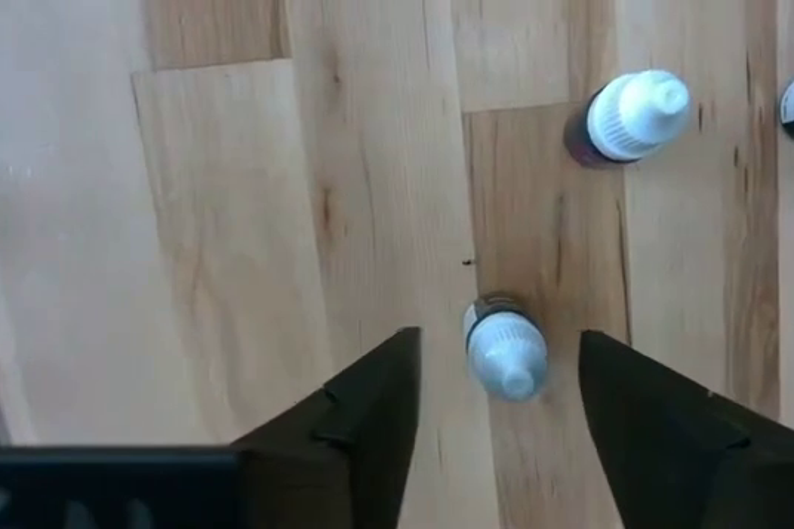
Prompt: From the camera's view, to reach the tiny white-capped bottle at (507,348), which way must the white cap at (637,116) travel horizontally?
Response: left

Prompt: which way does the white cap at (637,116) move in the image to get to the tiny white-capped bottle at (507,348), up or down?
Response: down

